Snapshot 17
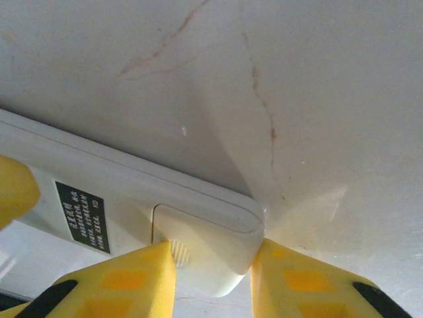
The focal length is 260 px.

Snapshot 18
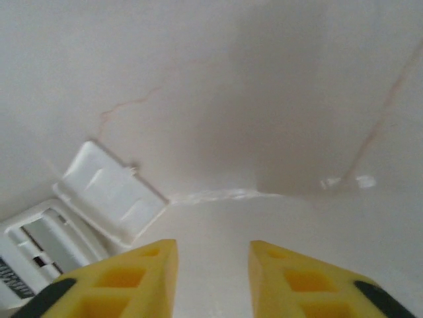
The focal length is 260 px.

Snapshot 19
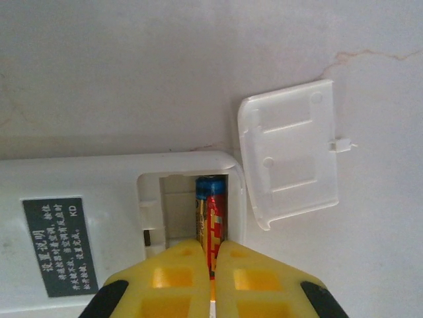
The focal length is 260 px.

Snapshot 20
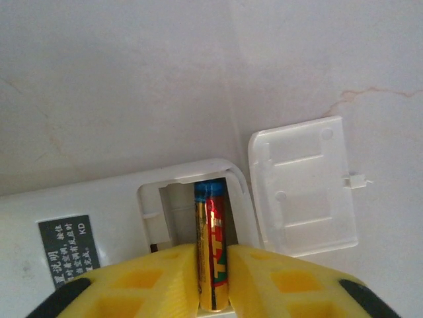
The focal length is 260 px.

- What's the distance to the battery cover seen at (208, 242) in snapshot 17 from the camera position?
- 8.2 cm
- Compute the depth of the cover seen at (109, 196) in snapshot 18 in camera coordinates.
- 13.0 cm
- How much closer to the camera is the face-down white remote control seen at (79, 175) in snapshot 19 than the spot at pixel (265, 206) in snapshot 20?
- 2.0 cm
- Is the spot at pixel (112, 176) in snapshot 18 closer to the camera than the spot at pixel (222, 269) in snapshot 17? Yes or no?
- no
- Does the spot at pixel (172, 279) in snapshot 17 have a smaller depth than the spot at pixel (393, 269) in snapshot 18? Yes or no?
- yes
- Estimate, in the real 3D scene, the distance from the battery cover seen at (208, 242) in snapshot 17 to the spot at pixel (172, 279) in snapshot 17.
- 1.8 cm
